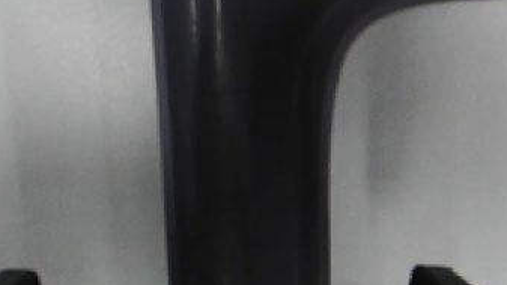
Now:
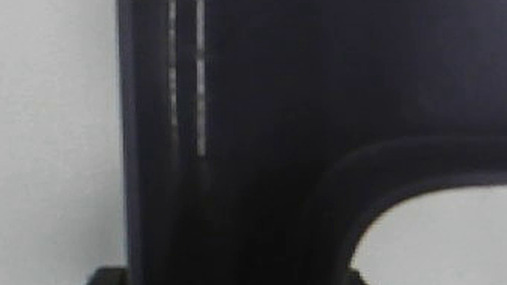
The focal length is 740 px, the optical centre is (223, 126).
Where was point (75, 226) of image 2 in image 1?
[84, 54]
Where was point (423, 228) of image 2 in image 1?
out of view
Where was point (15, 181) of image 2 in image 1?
out of view
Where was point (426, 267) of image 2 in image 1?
out of view
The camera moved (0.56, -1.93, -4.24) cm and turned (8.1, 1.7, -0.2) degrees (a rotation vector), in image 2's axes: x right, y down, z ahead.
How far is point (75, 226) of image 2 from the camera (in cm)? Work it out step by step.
Match in image 1: (84, 54)
Lens distortion: small
With the camera's turn undone = (84, 54) rotated by (-8.1, -1.7, 0.2) degrees = (62, 158)
Shift in y = 158 - 226 = -68 px
Pixels from centre = 158 - 126 = 32 px
Depth = (focal length * move down - pixels from centre * move ahead) / shift = (740 * (-1.93) - 32 * (-4.24)) / (-68) = (-1428.2 - (-135.68)) / (-68) = -1292.52 / (-68) = 19.0 cm
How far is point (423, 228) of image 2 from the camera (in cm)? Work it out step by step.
Match in image 1: out of view, so can't triangulate
Depth ≈ 19.7 cm
